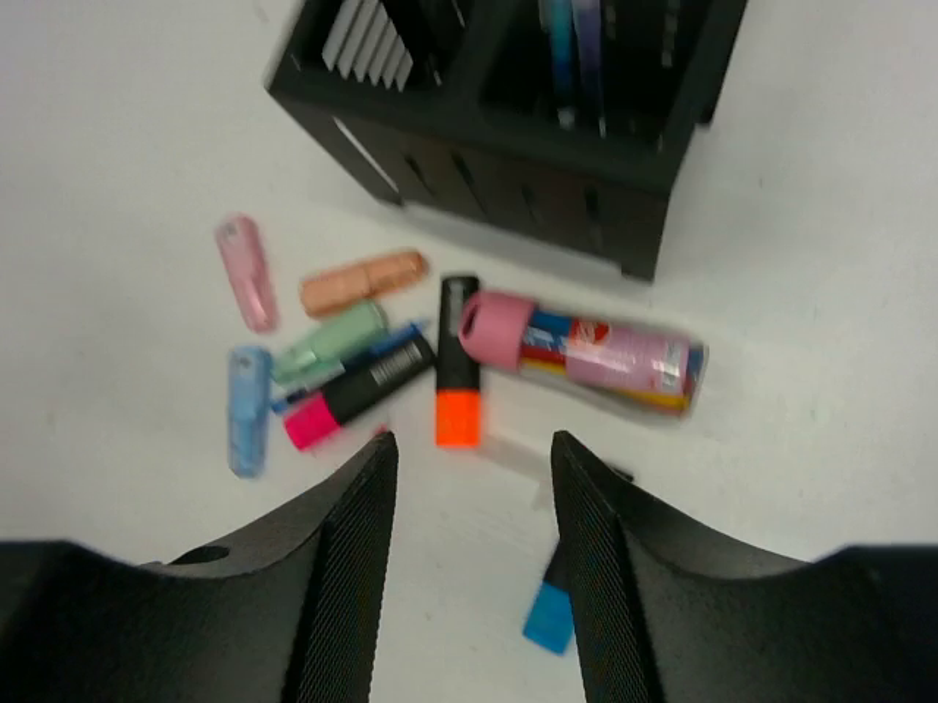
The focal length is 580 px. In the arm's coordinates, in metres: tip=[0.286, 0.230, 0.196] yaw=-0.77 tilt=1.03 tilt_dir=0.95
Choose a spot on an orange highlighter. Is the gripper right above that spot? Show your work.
Orange highlighter: pixel (458, 369)
Spot straight below the gripper: (562, 433)
Offset right in the picture ~ -0.059 m
Offset up in the picture ~ 0.038 m
Picture right, in the arm's axes = (cos(yaw), sin(yaw)) = (cos(-0.77), sin(-0.77)) = (0.718, -0.696)
Picture up, in the arm's axes = (-sin(yaw), cos(yaw)) = (0.696, 0.718)
Move = offset right * picture right + offset up * picture up = -0.059 * (0.718, -0.696) + 0.038 * (0.696, 0.718) = (-0.016, 0.068) m
Target = tip + move = (0.286, 0.230) + (-0.016, 0.068) = (0.270, 0.298) m
Distance to move = sqrt((-0.016)**2 + 0.068**2) = 0.070 m
Lined up (within 0.02 m)? 0.070 >= 0.02, so no
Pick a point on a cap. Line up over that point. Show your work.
Cap: pixel (496, 318)
Spot straight below the gripper: (562, 433)
Offset right in the picture ~ -0.029 m
Offset up in the picture ~ 0.062 m
Picture right, in the arm's axes = (cos(yaw), sin(yaw)) = (cos(-0.77), sin(-0.77)) = (0.718, -0.696)
Picture up, in the arm's axes = (-sin(yaw), cos(yaw)) = (0.696, 0.718)
Move = offset right * picture right + offset up * picture up = -0.029 * (0.718, -0.696) + 0.062 * (0.696, 0.718) = (0.022, 0.065) m
Target = tip + move = (0.286, 0.230) + (0.022, 0.065) = (0.308, 0.295) m
Distance to move = sqrt(0.022**2 + 0.065**2) = 0.069 m
Lined up before moving (within 0.02 m)? 0.069 >= 0.02, so no
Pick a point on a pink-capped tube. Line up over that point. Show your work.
Pink-capped tube: pixel (236, 235)
Spot straight below the gripper: (562, 433)
Offset right in the picture ~ -0.216 m
Offset up in the picture ~ 0.134 m
Picture right, in the arm's axes = (cos(yaw), sin(yaw)) = (cos(-0.77), sin(-0.77)) = (0.718, -0.696)
Picture up, in the arm's axes = (-sin(yaw), cos(yaw)) = (0.696, 0.718)
Move = offset right * picture right + offset up * picture up = -0.216 * (0.718, -0.696) + 0.134 * (0.696, 0.718) = (-0.062, 0.247) m
Target = tip + move = (0.286, 0.230) + (-0.062, 0.247) = (0.224, 0.477) m
Distance to move = sqrt((-0.062)**2 + 0.247**2) = 0.255 m
Lined up before moving (within 0.02 m)? 0.255 >= 0.02, so no
